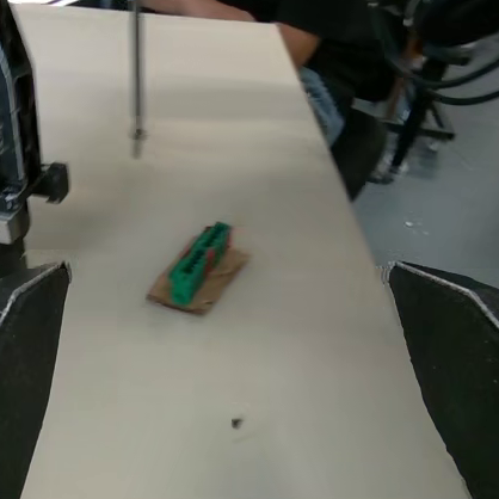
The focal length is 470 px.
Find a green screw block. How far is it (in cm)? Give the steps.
Position in the image: (210, 246)
Opposite edges: (186, 253), (210, 270)
Apparent span = sqrt((210 - 186)^2 + (270 - 253)^2) = 29 px
Real span: about 1.3 cm
Distance from the camera = focal length * real span / apparent span = 470 * 1.3 / 29 = 21.1 cm
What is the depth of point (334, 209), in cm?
26.4
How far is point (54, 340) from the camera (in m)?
0.09
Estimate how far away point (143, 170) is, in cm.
28.4
